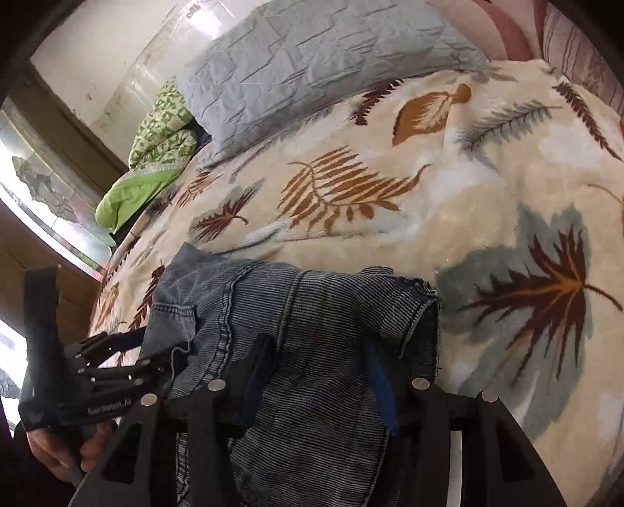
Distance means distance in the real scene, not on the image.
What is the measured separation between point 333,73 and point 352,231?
1.101ft

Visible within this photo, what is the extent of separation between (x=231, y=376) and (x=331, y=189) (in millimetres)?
199

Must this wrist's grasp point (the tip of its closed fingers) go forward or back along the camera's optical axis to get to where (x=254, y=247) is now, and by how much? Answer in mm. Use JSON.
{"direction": "forward", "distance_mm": 104}

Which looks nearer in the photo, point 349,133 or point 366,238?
point 366,238

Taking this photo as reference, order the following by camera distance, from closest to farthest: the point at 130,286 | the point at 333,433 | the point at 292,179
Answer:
the point at 333,433
the point at 292,179
the point at 130,286

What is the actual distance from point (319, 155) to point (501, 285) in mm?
256

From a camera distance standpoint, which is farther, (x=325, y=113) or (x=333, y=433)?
(x=325, y=113)

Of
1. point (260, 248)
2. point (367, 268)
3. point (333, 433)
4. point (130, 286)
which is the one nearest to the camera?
point (333, 433)

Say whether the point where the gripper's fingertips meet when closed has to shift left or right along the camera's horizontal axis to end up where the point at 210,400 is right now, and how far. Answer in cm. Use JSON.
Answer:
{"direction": "left", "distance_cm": 3.6}

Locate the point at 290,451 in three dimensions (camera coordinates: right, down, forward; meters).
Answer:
(-0.012, 0.083, 0.091)

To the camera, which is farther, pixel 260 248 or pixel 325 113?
pixel 325 113

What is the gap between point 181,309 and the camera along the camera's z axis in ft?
0.561

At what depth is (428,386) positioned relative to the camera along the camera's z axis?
0.071 m

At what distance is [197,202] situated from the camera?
404 mm

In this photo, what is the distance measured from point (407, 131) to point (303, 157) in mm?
141

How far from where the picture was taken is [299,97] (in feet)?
1.122

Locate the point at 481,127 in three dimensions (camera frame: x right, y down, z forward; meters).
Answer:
(0.180, -0.160, 0.177)

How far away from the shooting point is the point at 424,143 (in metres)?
0.202

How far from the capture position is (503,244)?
10.5cm

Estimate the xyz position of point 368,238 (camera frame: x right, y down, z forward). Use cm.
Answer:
(3.9, -2.7, 17.3)

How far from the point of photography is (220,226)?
297 millimetres

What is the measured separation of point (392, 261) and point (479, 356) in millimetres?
83

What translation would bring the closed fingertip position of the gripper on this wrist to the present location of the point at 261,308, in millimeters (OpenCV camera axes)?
(-31, -18, 0)

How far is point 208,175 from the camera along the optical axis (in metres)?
0.465

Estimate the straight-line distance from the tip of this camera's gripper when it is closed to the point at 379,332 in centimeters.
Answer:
3.8

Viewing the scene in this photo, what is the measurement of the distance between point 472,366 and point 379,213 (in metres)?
0.130

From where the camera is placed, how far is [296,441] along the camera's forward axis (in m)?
0.092
